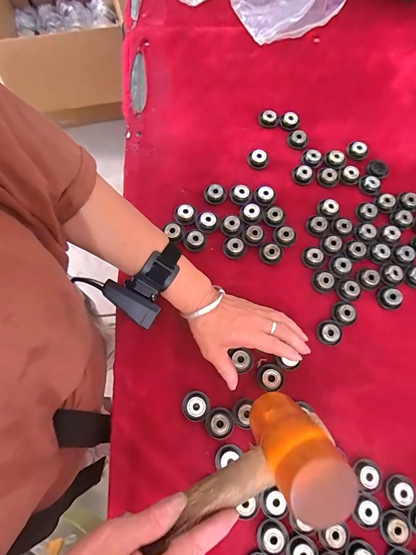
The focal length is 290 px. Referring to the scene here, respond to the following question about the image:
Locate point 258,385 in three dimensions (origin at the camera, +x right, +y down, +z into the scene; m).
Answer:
(0.062, 0.134, 0.365)

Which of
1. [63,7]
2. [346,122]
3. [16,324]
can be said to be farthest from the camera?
[63,7]

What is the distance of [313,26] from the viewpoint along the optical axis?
549 millimetres

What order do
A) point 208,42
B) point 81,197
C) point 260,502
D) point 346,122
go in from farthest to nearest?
point 208,42 > point 346,122 > point 260,502 > point 81,197

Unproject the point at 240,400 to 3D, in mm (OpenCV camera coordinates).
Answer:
(40, 150, 358)

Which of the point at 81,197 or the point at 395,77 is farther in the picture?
the point at 395,77

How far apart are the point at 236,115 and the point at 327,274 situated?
1.021 ft

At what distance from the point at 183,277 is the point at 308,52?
51.1 cm

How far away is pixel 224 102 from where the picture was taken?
516mm

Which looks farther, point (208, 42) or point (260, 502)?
point (208, 42)

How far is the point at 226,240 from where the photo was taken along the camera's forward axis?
1.378 ft

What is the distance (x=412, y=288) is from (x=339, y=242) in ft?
0.378

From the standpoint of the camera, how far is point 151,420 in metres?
0.354

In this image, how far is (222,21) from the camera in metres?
0.577

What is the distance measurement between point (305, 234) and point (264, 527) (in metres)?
0.361

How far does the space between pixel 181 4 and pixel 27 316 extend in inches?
26.80

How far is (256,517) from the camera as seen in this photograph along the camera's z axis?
324 millimetres

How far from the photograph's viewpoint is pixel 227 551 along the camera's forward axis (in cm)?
31.7

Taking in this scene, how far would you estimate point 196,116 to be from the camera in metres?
0.508

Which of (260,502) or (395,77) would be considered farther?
(395,77)

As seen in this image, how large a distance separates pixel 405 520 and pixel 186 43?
2.653 feet

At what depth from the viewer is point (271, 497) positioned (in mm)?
326

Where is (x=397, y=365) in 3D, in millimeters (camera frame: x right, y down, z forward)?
(245, 114, 381)
